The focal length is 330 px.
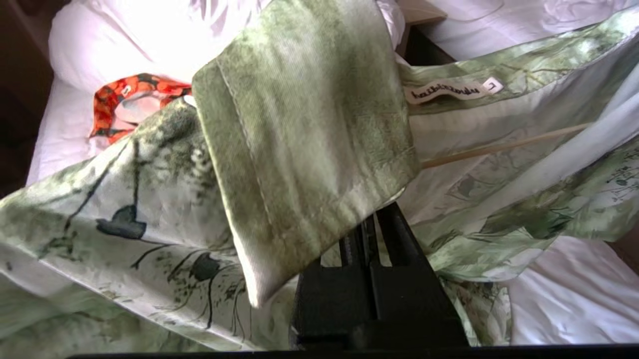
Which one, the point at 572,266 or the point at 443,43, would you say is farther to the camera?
the point at 443,43

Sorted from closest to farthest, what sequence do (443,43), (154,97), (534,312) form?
(534,312) < (154,97) < (443,43)

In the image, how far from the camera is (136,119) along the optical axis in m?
0.827

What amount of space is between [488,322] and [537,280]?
0.143m

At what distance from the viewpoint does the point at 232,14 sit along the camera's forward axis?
80.3cm

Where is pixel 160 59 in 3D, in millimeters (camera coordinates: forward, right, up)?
(859, -427, 340)

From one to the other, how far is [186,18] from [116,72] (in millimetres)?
280

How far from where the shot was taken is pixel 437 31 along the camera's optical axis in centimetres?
166.8

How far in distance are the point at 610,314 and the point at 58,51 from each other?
1.448m

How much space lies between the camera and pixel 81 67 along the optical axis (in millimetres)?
904

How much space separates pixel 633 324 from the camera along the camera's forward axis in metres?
0.547

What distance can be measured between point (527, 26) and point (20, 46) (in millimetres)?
1887

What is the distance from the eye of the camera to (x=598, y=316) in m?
0.557

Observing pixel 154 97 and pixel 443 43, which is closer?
pixel 154 97

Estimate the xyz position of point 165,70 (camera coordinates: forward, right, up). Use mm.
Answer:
(870, -418, 314)

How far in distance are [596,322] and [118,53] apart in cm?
124.0

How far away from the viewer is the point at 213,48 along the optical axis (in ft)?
2.724

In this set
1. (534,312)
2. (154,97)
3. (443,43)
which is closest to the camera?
(534,312)

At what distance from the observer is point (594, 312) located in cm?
56.1

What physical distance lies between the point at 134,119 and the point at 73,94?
307mm

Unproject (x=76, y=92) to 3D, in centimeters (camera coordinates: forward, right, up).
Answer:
(95.3, -72.8, 27.7)

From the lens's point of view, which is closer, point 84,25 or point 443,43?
point 84,25

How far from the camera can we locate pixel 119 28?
859 millimetres
